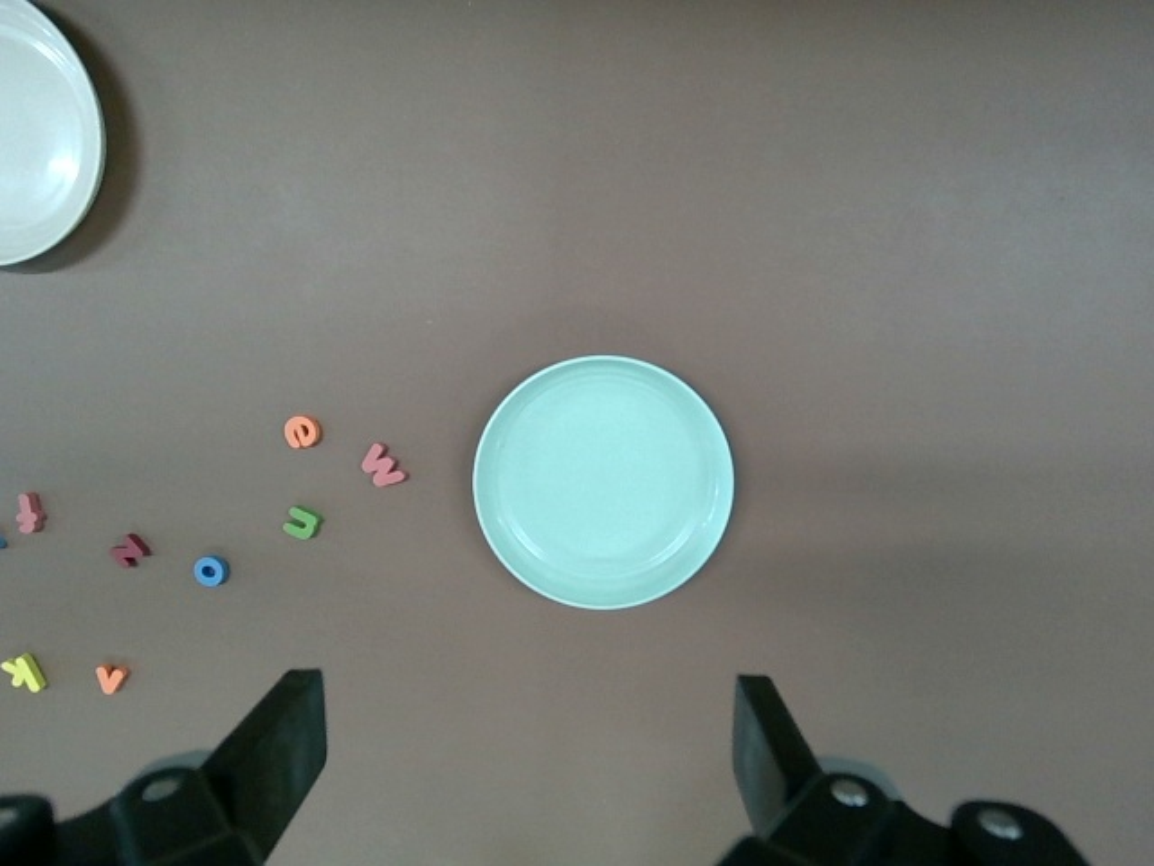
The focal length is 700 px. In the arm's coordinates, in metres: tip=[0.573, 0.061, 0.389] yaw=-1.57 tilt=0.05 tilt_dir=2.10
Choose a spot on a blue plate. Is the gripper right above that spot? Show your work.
Blue plate: pixel (603, 469)
Going straight down, the gripper lands at: (585, 441)
Offset right in the image ≈ 0.014 m
Offset up in the image ≈ -0.023 m
Image right, in the arm's axes = (cos(yaw), sin(yaw)) = (cos(-1.57), sin(-1.57)) = (0.001, -1.000)
Image up, in the arm's axes = (-sin(yaw), cos(yaw)) = (1.000, 0.001)
Move = offset right × image right + offset up × image up = 0.014 × (0.001, -1.000) + (-0.023) × (1.000, 0.001) = (-0.023, -0.014) m
Target = tip + move = (0.573, 0.061) + (-0.023, -0.014) = (0.550, 0.047) m
Length of the move = √((-0.023)² + (-0.014)²) = 0.027 m
Lined up (within 0.02 m)? 0.027 ≥ 0.02, so no
